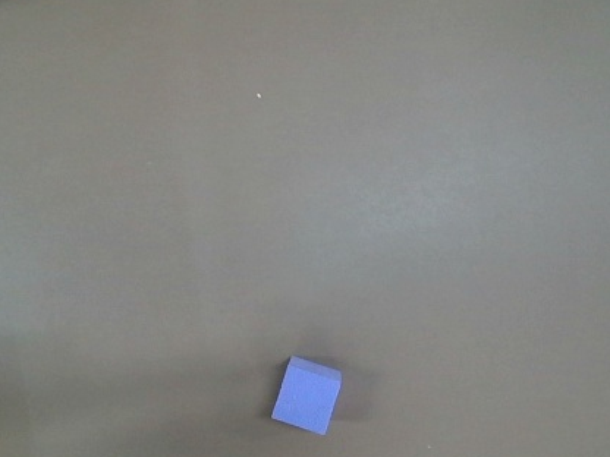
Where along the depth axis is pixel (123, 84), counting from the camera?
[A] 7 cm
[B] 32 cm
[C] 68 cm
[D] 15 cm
C
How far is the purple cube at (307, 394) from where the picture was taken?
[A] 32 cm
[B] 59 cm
B
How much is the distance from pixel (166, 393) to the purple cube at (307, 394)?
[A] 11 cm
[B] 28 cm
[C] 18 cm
C
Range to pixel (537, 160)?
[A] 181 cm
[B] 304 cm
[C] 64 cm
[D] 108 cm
C
